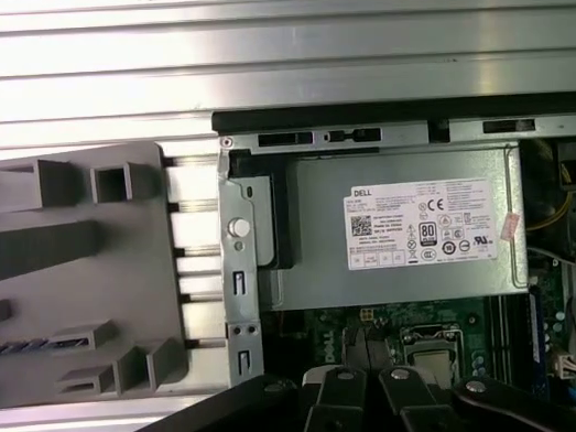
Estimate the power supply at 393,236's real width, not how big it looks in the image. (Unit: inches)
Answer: Roughly 3.1 in.
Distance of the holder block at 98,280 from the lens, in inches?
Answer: Roughly 14.5 in.
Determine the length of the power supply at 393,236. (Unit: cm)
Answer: Roughly 11.8 cm.
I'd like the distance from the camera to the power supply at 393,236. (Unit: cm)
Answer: Roughly 22.5 cm.
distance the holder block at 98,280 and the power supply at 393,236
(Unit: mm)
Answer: Roughly 281 mm.
